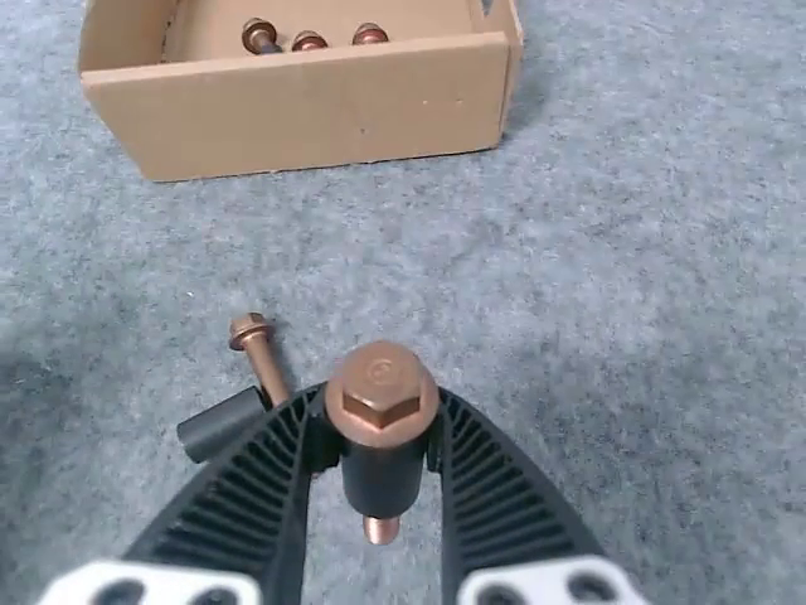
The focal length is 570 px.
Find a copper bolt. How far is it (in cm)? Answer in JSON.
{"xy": [249, 330], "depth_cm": 24.3}
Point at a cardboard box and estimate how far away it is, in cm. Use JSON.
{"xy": [197, 107], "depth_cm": 26.2}
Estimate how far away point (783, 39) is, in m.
0.332
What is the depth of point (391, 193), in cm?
29.2
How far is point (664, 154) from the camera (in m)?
0.296
